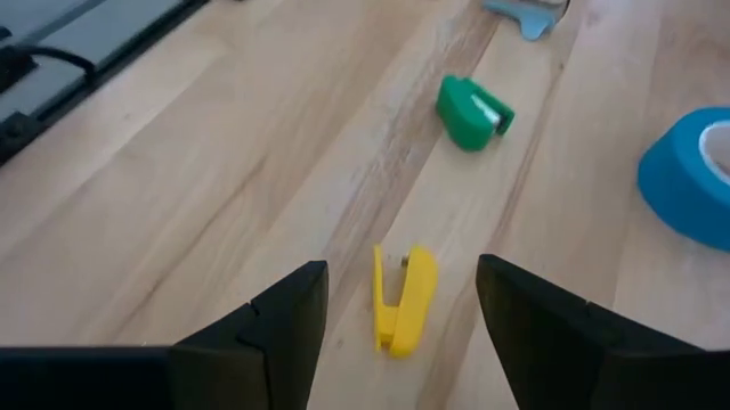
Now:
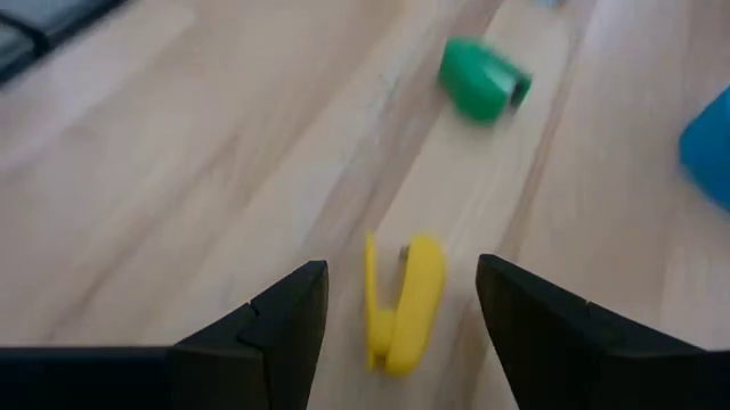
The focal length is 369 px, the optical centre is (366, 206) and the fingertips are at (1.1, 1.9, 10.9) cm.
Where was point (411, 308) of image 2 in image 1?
[410, 305]
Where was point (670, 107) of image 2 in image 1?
[633, 135]
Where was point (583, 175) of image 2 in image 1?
[555, 195]
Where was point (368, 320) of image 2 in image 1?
[376, 315]
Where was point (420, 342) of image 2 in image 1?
[417, 332]
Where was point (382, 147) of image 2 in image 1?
[387, 170]
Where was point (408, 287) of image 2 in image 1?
[408, 288]
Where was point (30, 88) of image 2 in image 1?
[84, 113]
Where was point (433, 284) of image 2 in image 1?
[428, 286]
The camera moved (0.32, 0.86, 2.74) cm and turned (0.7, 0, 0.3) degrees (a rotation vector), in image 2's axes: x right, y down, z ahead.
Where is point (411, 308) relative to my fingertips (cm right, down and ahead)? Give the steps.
Same point in image 1: (410, 305)
Lens distortion: small
Without the rotation = (410, 305) rotated by (-0.7, 0, -0.3) degrees = (411, 310)
Shift in y = 310 - 308 = 2 px, too small to triangulate
Depth by eye ≈ 10.1 cm
Right of the camera = (x - centre x) × depth / focal length = (411 - 366) × 10.1 / 369 = 1.2 cm
Down from the camera = (y - centre y) × depth / focal length = (308 - 206) × 10.1 / 369 = 2.8 cm
Offset = (right, down, depth) - fingertips = (1.2, 2.8, 10.1) - (1.1, 1.9, 10.9) = (0.1, 0.9, -0.8) cm
Would the fingertips close on that exact spot? yes
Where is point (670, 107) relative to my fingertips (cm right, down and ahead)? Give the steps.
Same point in image 1: (633, 135)
Lens distortion: small
Without the rotation = (633, 135) rotated by (-0.7, 0, -0.3) degrees = (632, 138)
Shift in x = 632 - 670 = -38 px
Pixels from centre = 632 - 366 = 266 px
Depth = (focal length × move right - pixels from centre × move ahead) / shift = (369 × 0.32 - 266 × 2.74) / (-38) = (118.08 - 728.84) / (-38) = -610.76 / (-38) = 16.1 cm
Right of the camera ≈ 13.5 cm
Down from the camera ≈ -4.4 cm
Offset = (right, down, depth) - fingertips = (13.5, -4.4, 16.1) - (1.1, 1.9, 10.9) = (12.4, -6.3, 5.2) cm
Would the fingertips close on that exact spot? no
